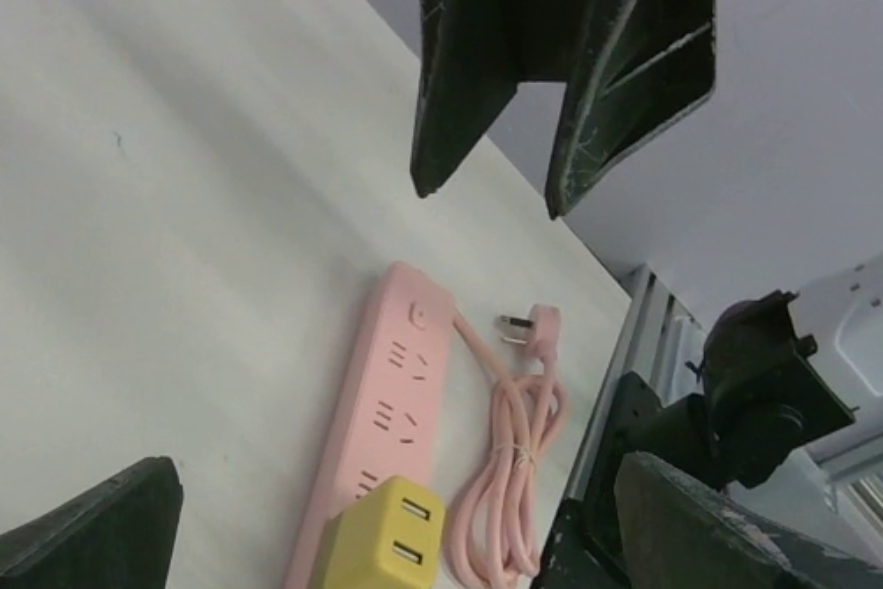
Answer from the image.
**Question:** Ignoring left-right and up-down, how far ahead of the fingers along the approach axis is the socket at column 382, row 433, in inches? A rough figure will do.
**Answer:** Depth-wise, along the approach, the socket at column 382, row 433 lies in front of the fingers by 5 in.

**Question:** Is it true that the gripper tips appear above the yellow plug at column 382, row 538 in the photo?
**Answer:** Yes.

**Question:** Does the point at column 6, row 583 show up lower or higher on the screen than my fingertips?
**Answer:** The point at column 6, row 583 is lower in the image.

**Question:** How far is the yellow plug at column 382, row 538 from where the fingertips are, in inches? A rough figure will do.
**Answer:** From the fingertips, the distance to the yellow plug at column 382, row 538 comes to 4 in.

